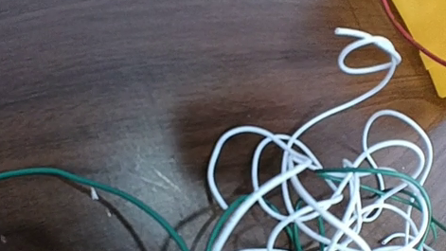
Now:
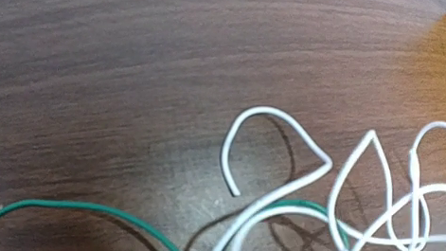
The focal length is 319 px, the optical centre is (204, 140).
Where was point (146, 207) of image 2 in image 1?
[50, 124]
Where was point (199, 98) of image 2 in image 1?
[96, 32]
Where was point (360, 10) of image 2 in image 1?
out of view
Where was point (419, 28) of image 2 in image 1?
out of view
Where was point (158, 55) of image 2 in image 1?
[61, 0]
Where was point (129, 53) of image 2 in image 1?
[36, 0]
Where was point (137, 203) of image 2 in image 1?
[43, 121]
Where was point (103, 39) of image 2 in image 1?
out of view
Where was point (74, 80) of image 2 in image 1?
out of view
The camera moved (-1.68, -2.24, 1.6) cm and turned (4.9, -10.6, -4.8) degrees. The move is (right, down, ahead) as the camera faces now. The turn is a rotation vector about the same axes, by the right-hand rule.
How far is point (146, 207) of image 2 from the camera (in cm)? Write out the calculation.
Same point in image 1: (50, 124)
Lens distortion: too large to triangulate
Depth ≈ 10.4 cm
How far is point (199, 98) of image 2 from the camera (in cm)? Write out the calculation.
Same point in image 1: (96, 32)
Lens distortion: too large to triangulate
Depth ≈ 12.2 cm
